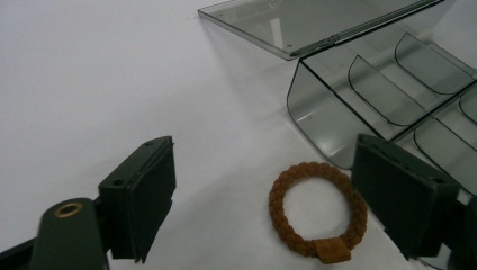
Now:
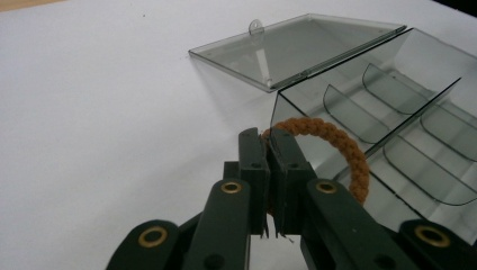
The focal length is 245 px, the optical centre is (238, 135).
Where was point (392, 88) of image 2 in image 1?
[427, 63]
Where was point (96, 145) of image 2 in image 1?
[91, 112]
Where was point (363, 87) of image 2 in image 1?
[395, 60]
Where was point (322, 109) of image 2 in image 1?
[346, 84]
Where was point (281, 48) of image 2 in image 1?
[303, 12]
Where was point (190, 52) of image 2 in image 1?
[200, 11]
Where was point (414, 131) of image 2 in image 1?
[451, 113]
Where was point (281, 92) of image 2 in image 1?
[303, 60]
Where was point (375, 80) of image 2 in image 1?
[409, 53]
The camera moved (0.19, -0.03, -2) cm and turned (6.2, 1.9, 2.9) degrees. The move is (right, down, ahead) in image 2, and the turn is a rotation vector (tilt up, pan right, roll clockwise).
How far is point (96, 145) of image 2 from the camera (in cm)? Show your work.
Same point in image 1: (91, 112)
Lens distortion: small
With the camera's turn undone = (91, 112) rotated by (-6.2, -1.9, -2.9) degrees = (80, 146)
Disparity in x = 80 − 96 = -16 px
Pixels from centre = 80 − 238 = -158 px
Depth = (focal length × move right − pixels from centre × move ahead) ÷ disparity = (245 × 0.19 − (-158) × (-2)) ÷ (-16) = (46.55 − 316) ÷ (-16) = -269.45 ÷ (-16) = 16.8 cm
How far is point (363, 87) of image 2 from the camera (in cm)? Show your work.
Same point in image 1: (395, 60)
Lens distortion: small
With the camera's turn undone = (395, 60) rotated by (-6.2, -1.9, -2.9) degrees = (377, 82)
Disparity in x = 377 − 363 = 14 px
Pixels from centre = 377 − 238 = 139 px
Depth = (focal length × move right − pixels from centre × move ahead) ÷ disparity = (245 × 0.19 − 139 × (-2)) ÷ 14 = (46.55 − (-278)) ÷ 14 = 324.55 ÷ 14 = 23.2 cm
